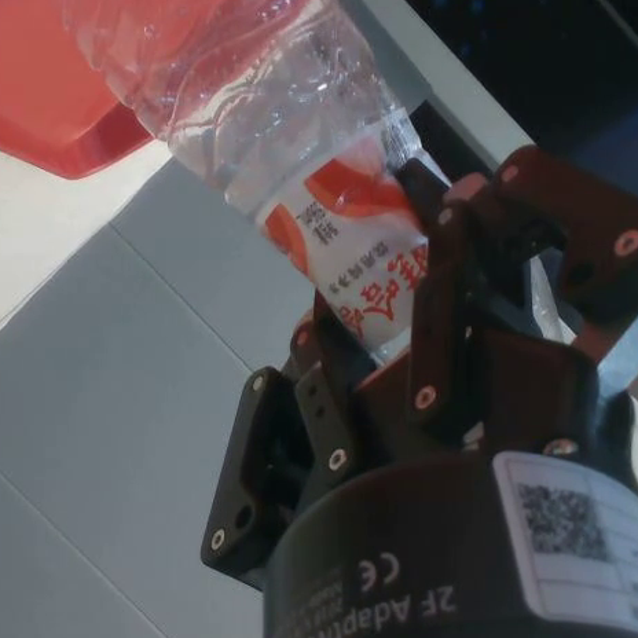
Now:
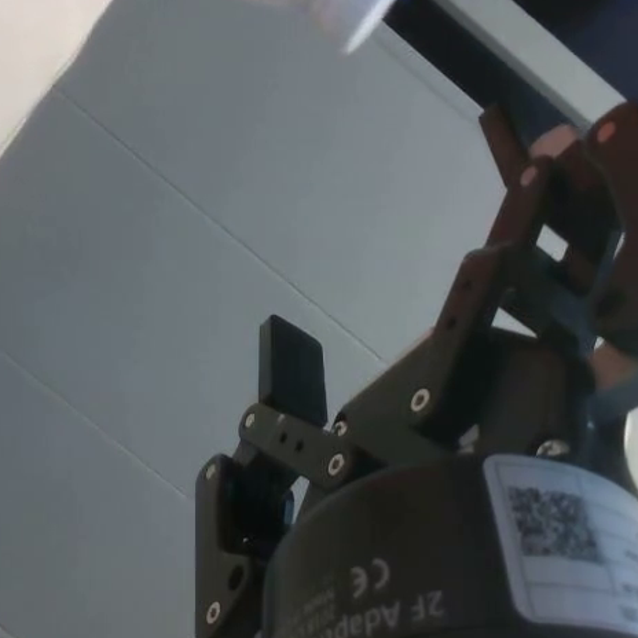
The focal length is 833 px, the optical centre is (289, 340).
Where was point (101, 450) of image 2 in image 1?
[60, 558]
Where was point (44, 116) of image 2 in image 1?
hidden
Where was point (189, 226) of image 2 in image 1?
[185, 333]
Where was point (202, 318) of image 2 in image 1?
[187, 430]
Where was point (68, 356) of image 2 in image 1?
[38, 455]
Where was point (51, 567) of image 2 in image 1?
out of view
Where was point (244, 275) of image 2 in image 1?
[236, 390]
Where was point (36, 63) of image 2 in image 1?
[86, 223]
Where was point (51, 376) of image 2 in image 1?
[17, 474]
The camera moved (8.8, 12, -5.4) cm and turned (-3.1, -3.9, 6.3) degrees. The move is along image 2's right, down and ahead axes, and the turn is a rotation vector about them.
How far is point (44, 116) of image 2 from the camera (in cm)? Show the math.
In image 1: hidden, so can't triangulate
Depth by eye ≈ 137.7 cm
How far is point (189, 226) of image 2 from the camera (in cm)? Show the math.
In image 1: (185, 333)
Lens distortion: small
With the camera's turn undone = (185, 333) rotated by (3.1, 3.9, -6.3) degrees = (239, 296)
Parallax in y = 296 − 226 = 70 px
Pixels from centre = 296 − 340 = -44 px
Depth = (focal length × move down − pixels from centre × move ahead) ÷ parallax = (833 × 12 − (-44) × (-5.4)) ÷ 70 = (9996 − 237.6) ÷ 70 = 9758.4 ÷ 70 = 139.4 cm
